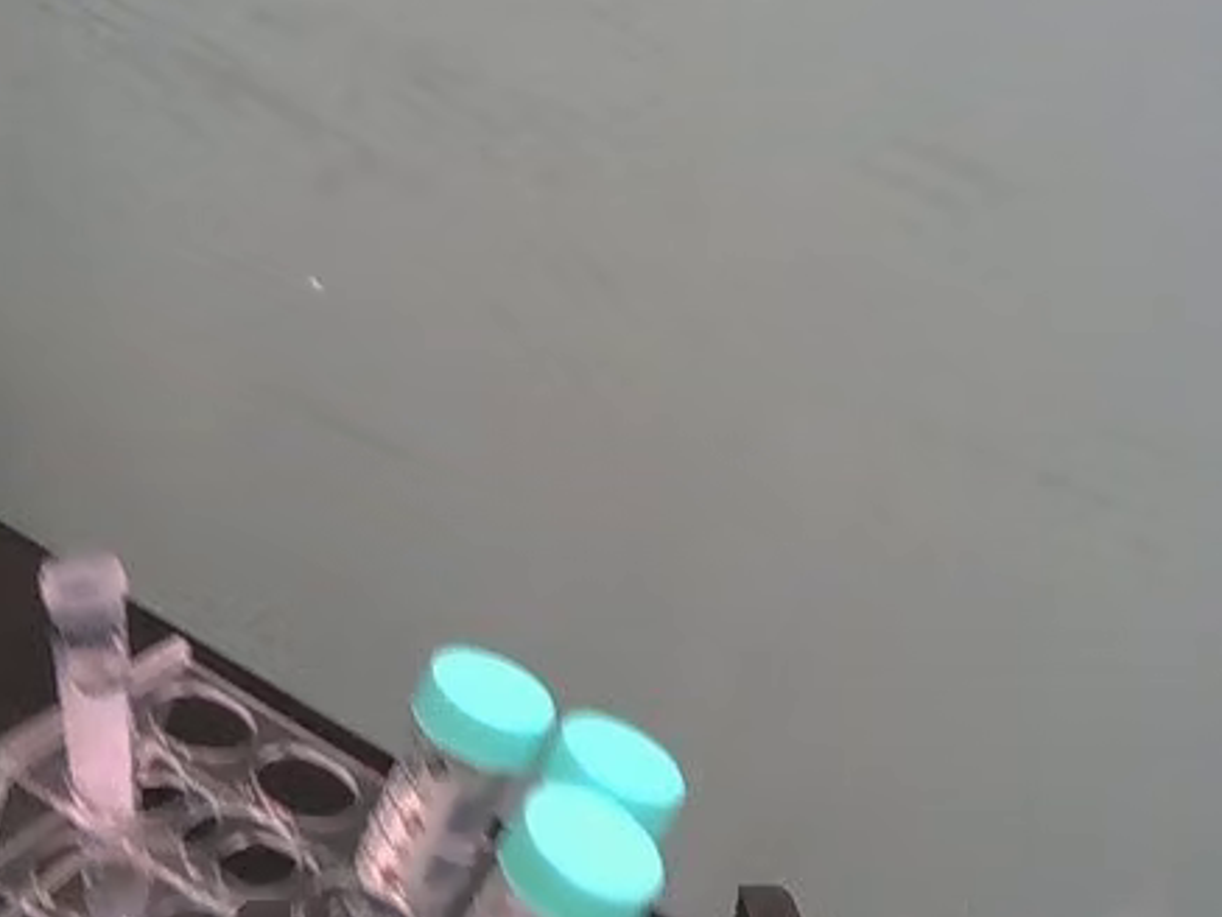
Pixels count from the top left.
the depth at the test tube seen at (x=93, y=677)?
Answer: 9.9 inches
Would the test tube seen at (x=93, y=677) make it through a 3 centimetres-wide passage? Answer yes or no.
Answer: yes
